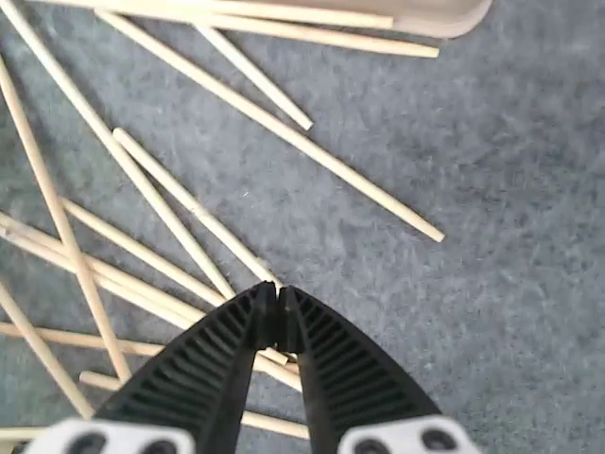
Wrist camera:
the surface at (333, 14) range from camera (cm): 19
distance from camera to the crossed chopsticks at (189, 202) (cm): 21
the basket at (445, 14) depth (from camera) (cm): 18
